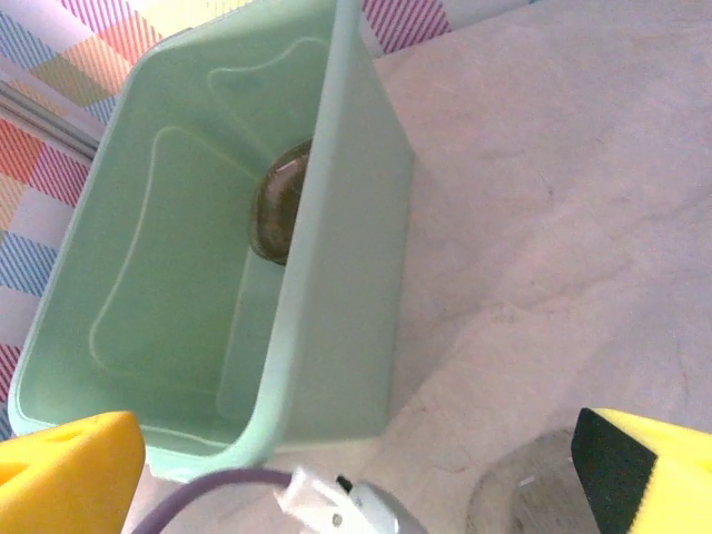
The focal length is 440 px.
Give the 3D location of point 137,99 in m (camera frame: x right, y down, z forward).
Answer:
(-0.201, -0.159, 0.408)

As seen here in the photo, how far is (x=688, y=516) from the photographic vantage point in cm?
6.3

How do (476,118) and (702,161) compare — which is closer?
(702,161)

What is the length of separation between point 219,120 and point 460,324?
0.974 ft

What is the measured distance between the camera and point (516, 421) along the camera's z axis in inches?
13.05

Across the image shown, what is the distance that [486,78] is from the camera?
460 millimetres

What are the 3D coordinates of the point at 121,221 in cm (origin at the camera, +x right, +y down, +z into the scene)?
(-20.8, -4.2, 39.5)

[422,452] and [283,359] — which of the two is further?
[422,452]

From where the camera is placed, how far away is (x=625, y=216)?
0.347m

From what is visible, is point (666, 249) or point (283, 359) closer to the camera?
point (283, 359)

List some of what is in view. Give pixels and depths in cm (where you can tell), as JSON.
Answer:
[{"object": "bin", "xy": [345, 289], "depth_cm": 29.2}, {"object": "purple cable", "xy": [209, 481]}]

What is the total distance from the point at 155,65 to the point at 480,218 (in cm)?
34.0

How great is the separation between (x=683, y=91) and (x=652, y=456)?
0.411 m

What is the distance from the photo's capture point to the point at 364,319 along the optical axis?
32.7 cm

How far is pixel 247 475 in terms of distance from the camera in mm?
201

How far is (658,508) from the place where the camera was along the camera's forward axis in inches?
2.71

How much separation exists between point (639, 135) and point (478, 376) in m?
0.244

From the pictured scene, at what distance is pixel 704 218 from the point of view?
32.1cm
